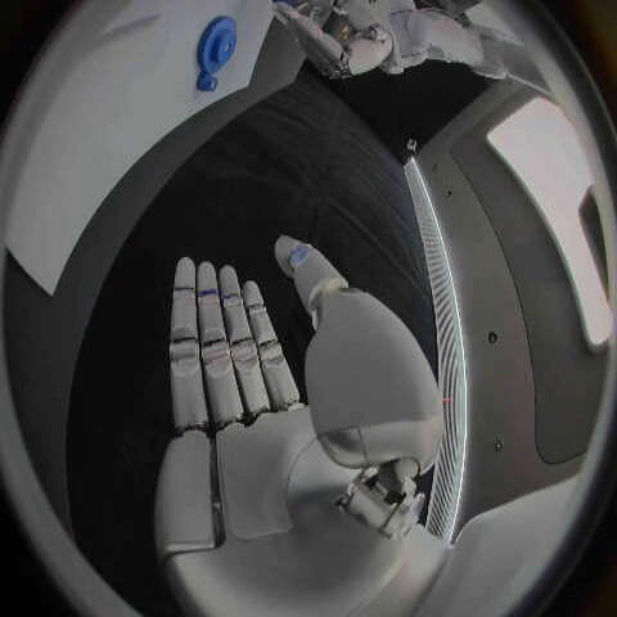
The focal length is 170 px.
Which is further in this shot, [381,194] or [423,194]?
[423,194]

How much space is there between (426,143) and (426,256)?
184.1 cm

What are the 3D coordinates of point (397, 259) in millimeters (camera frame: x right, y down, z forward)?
(791, -325, 1307)

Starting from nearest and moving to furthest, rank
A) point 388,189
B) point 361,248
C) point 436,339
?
point 361,248 → point 436,339 → point 388,189

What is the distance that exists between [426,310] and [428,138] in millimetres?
2552

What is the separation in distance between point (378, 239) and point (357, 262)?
374 millimetres

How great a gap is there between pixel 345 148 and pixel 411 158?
77.85 inches

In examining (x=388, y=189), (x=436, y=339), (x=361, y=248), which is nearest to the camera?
(x=361, y=248)

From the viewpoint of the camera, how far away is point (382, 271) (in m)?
1.129

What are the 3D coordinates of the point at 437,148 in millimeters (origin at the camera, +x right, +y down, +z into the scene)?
(2036, -1931, 1730)

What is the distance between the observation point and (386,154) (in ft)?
6.901

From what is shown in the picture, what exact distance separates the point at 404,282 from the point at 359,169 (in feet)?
3.149

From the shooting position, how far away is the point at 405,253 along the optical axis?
1.414m

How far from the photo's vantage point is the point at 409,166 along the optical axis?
2.356 metres

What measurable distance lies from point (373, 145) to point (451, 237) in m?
1.441

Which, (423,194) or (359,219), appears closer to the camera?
(359,219)

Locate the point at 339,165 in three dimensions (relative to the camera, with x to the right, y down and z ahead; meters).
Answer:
(0.308, -0.956, 1.254)

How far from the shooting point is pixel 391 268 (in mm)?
1210

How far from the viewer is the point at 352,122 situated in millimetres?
1819

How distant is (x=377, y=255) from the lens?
115.4 cm

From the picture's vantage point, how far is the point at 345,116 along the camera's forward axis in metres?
1.757

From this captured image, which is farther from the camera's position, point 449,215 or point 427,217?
point 427,217

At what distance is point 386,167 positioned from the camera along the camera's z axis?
1885 mm
